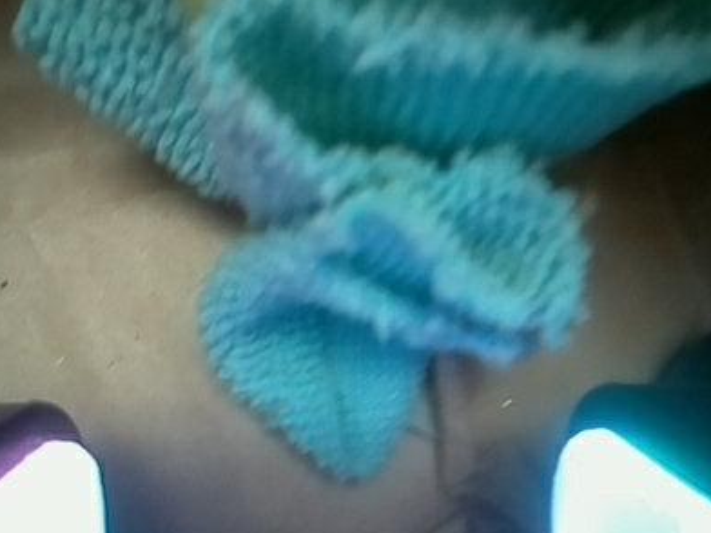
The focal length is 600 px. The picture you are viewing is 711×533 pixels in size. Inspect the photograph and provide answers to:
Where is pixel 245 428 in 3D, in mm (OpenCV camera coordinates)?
(-17, 26, 94)

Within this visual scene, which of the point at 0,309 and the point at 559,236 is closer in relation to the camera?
the point at 559,236

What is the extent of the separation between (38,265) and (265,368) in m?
0.041

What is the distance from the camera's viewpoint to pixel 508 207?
6.2 centimetres

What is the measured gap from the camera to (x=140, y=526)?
0.089 meters

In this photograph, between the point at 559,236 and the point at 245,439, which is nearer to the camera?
the point at 559,236

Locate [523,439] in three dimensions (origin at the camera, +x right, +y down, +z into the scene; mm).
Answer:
(27, 28, 99)

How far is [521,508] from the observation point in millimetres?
97

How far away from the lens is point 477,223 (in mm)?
62

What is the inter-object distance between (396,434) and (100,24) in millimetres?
71

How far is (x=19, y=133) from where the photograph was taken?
0.297 ft

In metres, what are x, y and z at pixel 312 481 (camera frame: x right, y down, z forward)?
(-0.007, 0.034, 0.095)

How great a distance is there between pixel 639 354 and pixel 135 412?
8.2cm

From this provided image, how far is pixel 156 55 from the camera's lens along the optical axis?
6.9 centimetres

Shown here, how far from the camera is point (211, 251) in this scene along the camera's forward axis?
9.5cm

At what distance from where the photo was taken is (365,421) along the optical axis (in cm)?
9.0

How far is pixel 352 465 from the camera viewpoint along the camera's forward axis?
3.62 inches

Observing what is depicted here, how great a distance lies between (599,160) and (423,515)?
0.210 ft

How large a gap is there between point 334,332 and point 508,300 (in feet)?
0.096

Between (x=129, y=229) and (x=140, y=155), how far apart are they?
12 mm
